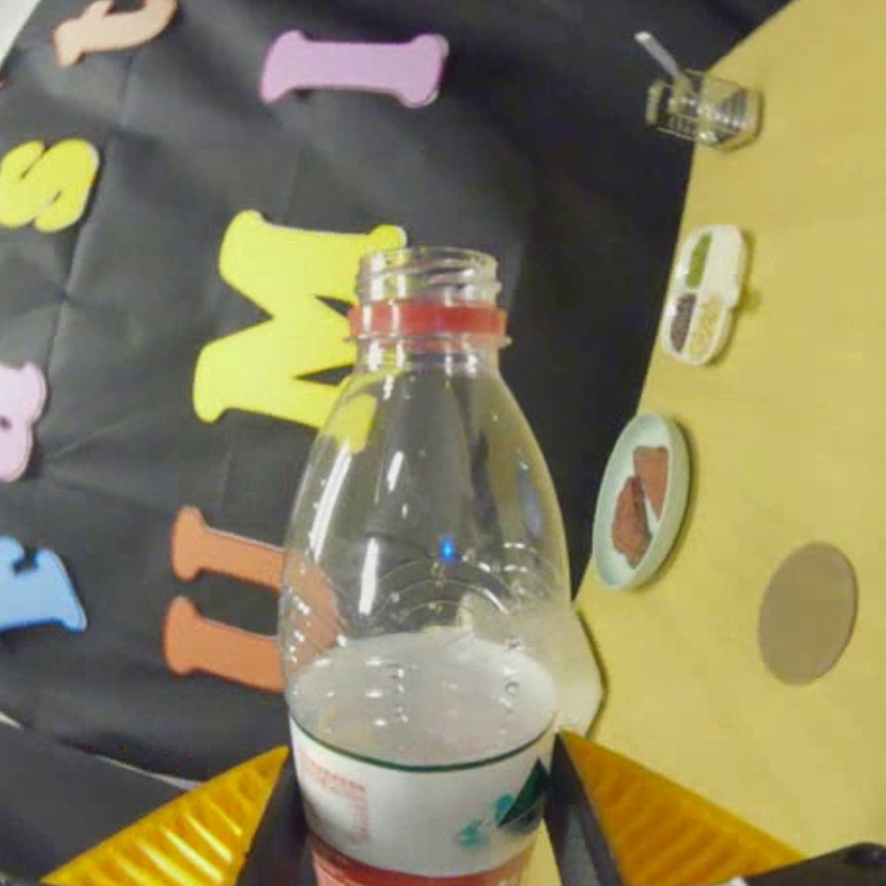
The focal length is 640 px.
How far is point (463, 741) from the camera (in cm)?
10.3
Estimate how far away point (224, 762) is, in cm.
107.0
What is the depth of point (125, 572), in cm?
103.7
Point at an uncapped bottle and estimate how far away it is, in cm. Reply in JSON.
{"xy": [424, 630], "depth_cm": 10.4}
